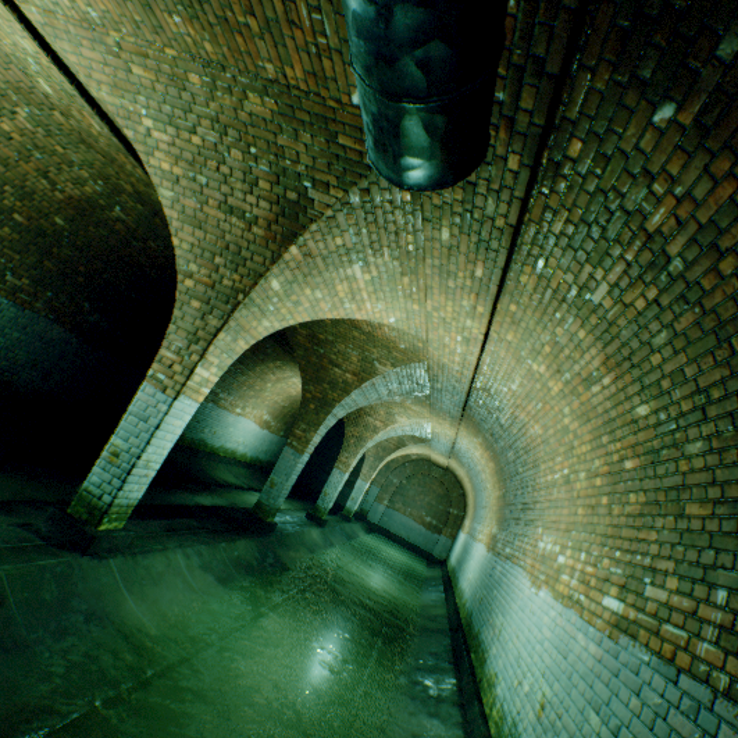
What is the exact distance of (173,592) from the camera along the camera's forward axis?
5232mm

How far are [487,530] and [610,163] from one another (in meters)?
10.7

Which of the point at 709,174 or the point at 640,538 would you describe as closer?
the point at 709,174

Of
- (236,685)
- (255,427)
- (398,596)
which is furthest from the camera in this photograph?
(255,427)

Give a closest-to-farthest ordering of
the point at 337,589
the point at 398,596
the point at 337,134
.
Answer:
the point at 337,134 → the point at 337,589 → the point at 398,596

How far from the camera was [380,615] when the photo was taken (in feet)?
31.0

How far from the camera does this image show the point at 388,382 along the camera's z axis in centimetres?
961

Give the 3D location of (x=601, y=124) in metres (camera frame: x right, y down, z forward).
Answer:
(1.28, -1.34, 2.52)

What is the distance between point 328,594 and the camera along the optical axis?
907 cm

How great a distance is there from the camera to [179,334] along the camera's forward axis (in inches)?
202

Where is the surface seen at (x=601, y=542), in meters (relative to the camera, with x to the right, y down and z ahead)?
(2.10, 1.58, 3.89)

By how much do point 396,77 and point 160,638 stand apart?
511cm

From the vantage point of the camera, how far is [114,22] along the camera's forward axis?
394cm

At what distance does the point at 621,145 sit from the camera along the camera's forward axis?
8.22 feet

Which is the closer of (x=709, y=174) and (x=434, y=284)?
(x=709, y=174)

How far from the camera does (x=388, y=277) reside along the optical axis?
17.7ft

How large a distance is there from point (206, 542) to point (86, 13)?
6.36 m

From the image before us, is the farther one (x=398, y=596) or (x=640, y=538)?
(x=398, y=596)

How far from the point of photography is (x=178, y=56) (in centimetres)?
390

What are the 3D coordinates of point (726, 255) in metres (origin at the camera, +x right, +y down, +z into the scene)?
(1.79, -0.57, 2.24)

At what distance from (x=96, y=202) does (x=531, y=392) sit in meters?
7.60

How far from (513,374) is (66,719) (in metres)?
5.70

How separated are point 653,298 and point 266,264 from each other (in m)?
3.55
